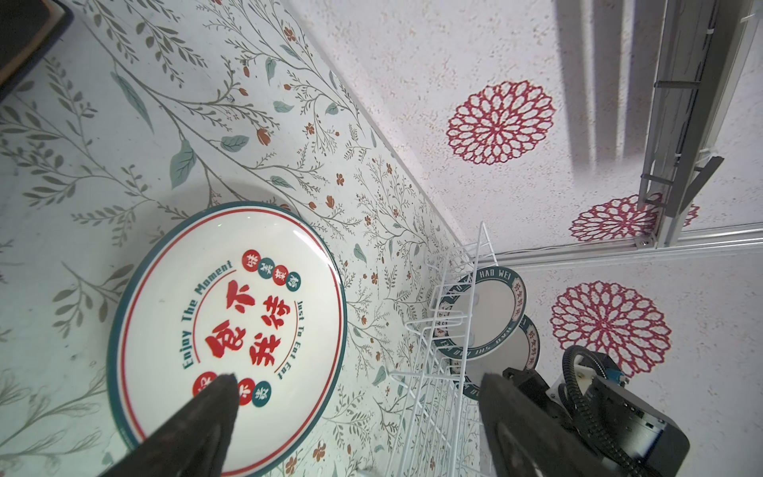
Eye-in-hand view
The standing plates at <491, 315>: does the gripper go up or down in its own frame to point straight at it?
down

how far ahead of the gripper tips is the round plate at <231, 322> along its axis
0.109m

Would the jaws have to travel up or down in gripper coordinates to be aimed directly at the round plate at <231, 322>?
down

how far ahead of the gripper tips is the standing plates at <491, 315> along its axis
0.278m

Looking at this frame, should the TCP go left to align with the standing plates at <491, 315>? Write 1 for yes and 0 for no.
0

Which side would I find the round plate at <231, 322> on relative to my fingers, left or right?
left

